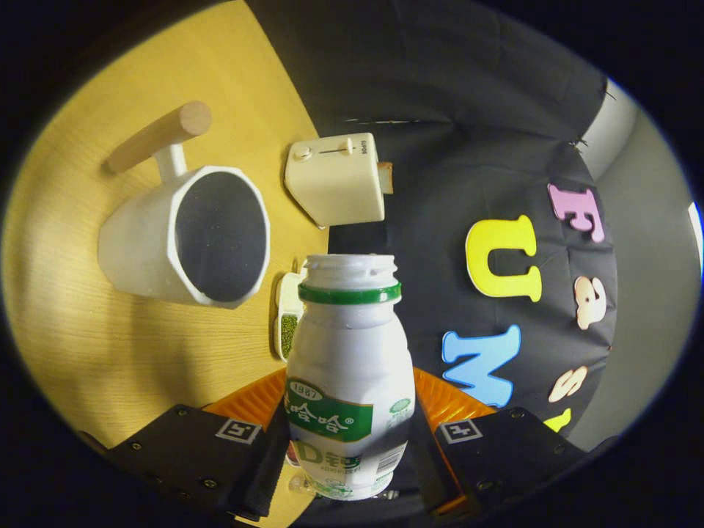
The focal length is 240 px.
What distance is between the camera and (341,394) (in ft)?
0.252

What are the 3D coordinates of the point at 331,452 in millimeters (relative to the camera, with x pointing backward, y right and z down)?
(-75, -10, 98)

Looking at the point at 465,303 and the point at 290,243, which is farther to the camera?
the point at 465,303

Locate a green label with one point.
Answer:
(353, 422)

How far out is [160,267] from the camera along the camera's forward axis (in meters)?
0.090

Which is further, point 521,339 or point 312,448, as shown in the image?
point 521,339

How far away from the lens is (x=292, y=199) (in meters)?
0.491

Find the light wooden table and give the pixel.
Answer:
(99,345)

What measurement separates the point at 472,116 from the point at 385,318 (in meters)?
1.275

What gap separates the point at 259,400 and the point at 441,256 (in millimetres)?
746

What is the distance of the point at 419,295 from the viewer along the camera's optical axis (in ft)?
2.371

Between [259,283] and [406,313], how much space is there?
0.628 meters

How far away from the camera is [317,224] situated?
599 mm

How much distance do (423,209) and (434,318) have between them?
428 mm

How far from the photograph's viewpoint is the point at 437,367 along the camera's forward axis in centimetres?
65.1

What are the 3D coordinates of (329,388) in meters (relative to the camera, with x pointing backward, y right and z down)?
(-0.078, -0.008, 0.053)

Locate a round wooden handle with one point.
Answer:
[160, 137]

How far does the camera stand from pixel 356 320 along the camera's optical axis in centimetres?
8.5

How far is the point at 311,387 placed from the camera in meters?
0.081

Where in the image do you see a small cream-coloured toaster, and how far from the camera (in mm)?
(336, 180), 420 mm
